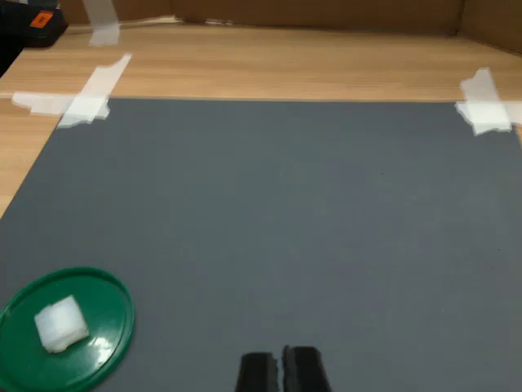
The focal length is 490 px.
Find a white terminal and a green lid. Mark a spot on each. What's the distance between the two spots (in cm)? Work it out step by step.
White terminal: at (61, 324), depth ≈ 29.3 cm
Green lid: at (102, 344), depth ≈ 29.7 cm
Difference in the image plane ≈ 2.6 cm
Depth difference = 29.7 − 29.3 = 0.4 cm
Total distance = √(difference in the image plane² + depth difference²) = √(2.6² + 0.4²) = 2.6 cm
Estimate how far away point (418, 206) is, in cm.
36.6
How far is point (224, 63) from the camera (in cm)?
51.7
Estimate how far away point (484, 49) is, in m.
0.508
